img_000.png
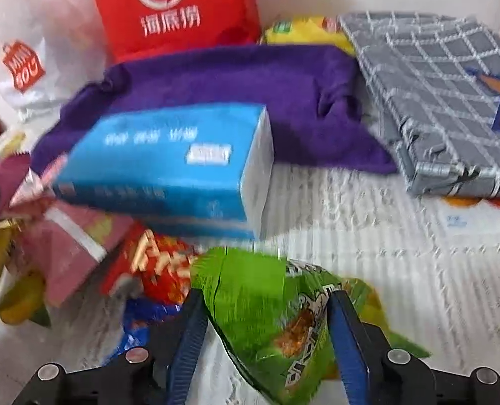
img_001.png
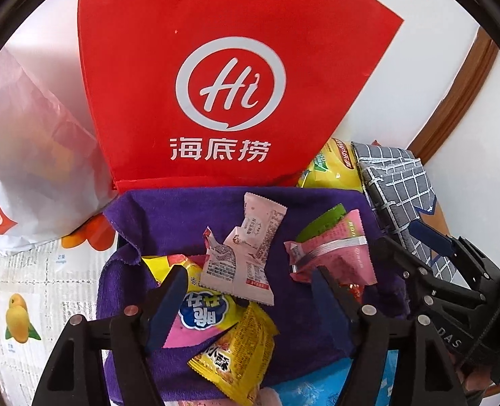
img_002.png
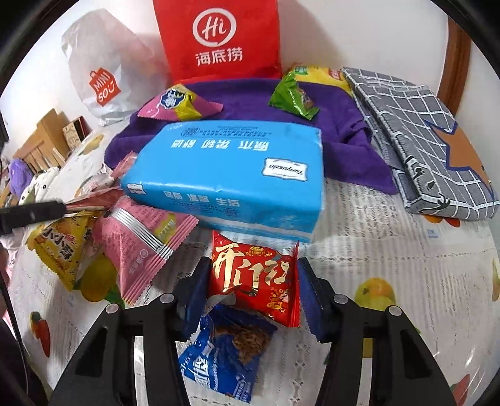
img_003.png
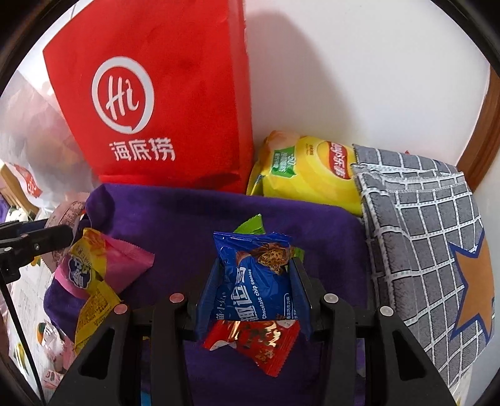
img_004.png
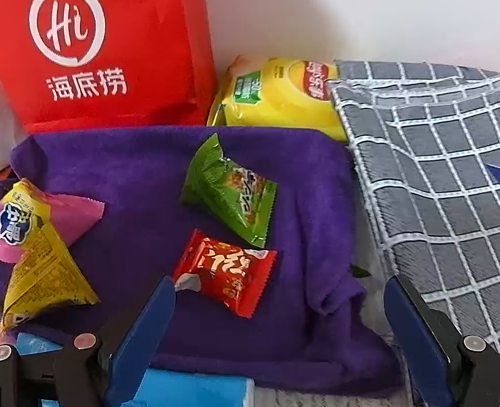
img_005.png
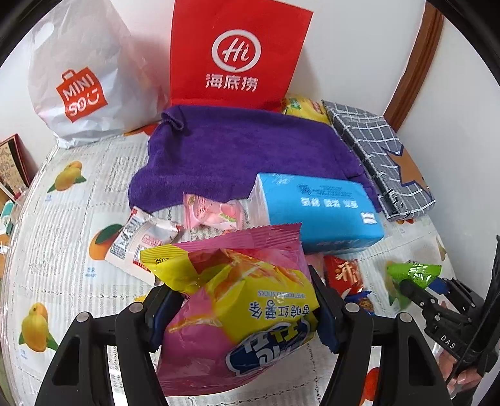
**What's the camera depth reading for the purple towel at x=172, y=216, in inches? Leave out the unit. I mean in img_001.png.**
8.8

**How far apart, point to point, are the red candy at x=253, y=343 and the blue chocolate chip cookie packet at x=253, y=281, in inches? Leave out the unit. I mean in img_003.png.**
2.7

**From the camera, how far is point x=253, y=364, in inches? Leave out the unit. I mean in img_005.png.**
2.5

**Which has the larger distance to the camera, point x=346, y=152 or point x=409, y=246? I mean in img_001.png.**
point x=346, y=152

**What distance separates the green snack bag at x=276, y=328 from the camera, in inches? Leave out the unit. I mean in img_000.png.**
4.1

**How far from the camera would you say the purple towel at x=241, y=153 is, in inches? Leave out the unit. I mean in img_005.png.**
12.4

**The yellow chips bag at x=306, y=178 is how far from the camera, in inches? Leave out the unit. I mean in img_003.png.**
8.1

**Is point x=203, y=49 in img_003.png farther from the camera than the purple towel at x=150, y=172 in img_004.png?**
No

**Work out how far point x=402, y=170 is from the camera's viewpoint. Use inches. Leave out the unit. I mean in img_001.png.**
13.7

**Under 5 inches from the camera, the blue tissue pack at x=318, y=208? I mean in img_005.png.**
No

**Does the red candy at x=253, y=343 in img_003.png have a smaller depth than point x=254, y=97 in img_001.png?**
Yes

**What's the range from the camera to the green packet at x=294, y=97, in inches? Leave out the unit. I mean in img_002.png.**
9.3

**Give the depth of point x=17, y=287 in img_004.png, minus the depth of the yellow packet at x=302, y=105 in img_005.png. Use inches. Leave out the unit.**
-9.4

